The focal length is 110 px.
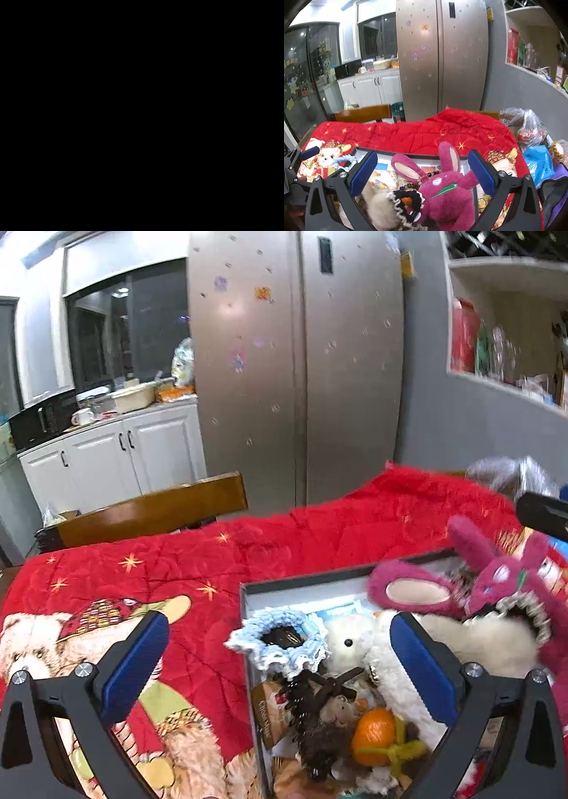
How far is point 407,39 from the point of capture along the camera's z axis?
81.8cm

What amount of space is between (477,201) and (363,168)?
0.205 m

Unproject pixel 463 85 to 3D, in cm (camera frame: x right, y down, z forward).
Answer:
(42.0, -34.8, 103.1)

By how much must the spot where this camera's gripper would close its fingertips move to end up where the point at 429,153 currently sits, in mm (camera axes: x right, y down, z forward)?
(16, 60, 167)

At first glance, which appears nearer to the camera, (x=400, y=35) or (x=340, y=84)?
(x=400, y=35)

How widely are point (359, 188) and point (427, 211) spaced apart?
0.367ft

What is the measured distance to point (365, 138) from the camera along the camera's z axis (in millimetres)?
341

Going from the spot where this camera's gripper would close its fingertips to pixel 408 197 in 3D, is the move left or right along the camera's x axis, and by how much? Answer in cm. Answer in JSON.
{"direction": "left", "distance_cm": 2.3}

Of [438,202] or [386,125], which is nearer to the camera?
[438,202]

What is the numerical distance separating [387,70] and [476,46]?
3.931 ft

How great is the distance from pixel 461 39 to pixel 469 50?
12.6 centimetres

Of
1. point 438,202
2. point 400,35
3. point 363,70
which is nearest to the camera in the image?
point 438,202

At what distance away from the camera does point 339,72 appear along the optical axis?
4.533ft

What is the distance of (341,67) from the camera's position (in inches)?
52.54

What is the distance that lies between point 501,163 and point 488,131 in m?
0.147

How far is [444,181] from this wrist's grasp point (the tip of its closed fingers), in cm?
7.1

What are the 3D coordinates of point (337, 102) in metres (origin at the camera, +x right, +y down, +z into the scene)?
(-1.729, -0.345, 1.702)

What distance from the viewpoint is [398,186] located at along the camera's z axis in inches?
7.93

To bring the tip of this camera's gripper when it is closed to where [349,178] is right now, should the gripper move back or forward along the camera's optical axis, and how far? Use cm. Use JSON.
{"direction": "back", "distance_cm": 7.1}

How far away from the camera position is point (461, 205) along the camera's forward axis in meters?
0.111

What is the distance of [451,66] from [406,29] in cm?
56.7

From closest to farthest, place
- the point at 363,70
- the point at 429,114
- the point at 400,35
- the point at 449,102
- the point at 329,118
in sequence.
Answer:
1. the point at 329,118
2. the point at 400,35
3. the point at 449,102
4. the point at 429,114
5. the point at 363,70

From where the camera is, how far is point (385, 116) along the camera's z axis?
20.32 inches

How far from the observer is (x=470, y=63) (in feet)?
2.941

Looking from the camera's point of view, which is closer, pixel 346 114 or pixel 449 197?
pixel 449 197

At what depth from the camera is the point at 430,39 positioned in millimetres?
805

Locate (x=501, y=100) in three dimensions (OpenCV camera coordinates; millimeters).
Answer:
(713, -163, 801)
